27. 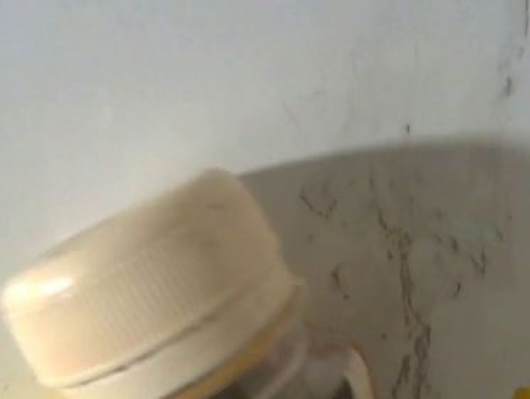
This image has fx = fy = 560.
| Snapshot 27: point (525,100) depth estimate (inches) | 3.7 |
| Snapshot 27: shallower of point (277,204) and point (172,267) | point (172,267) |
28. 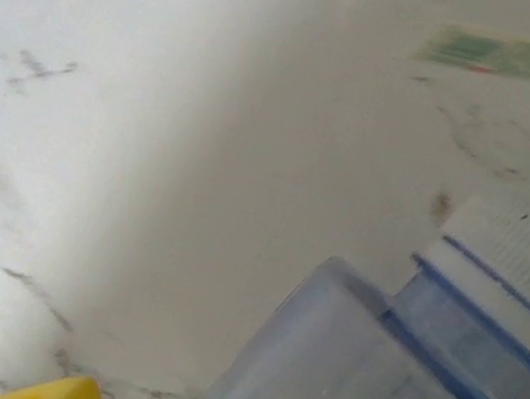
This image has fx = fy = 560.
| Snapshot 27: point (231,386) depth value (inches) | 2.6 |
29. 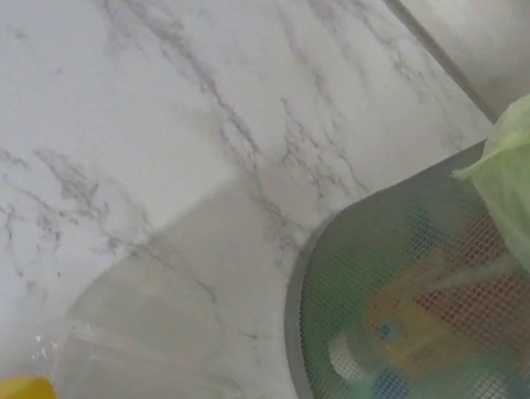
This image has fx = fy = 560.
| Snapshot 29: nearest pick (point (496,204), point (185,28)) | point (496,204) |
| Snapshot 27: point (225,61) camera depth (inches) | 3.3 |
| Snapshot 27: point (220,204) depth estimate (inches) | 2.7 |
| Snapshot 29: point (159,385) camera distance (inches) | 12.4 |
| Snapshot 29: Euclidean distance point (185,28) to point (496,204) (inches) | 9.9 |
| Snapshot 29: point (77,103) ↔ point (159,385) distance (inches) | 6.6 |
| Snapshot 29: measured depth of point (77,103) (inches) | 13.3 |
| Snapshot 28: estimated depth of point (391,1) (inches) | 4.6 |
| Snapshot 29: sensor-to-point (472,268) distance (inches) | 10.0 |
